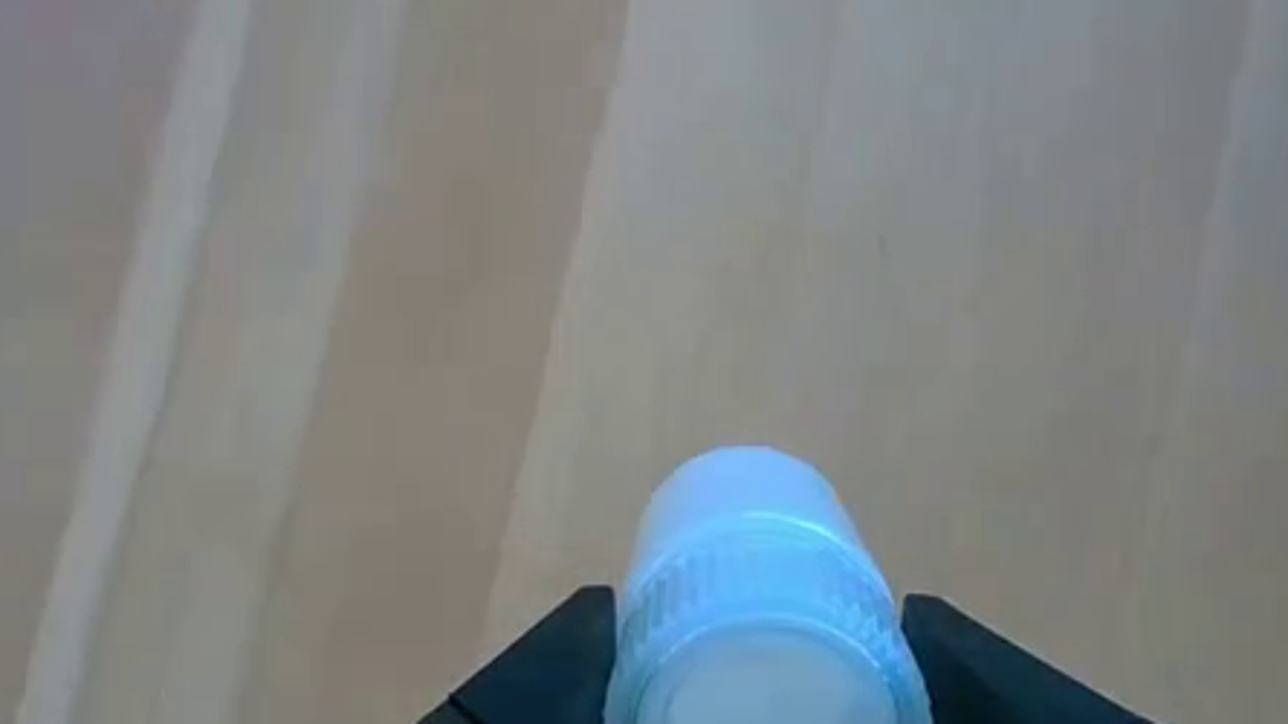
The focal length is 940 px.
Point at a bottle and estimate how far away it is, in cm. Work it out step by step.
Location: (762, 684)
Opposite edges: (615, 660), (913, 660)
Apparent size = 913 - 615 = 298 px
Real size ≈ 2.8 cm
Distance from the camera = focal length * real size / apparent size = 940 * 2.8 / 298 = 8.8 cm
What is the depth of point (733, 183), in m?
0.213
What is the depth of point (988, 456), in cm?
21.4
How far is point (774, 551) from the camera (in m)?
0.093
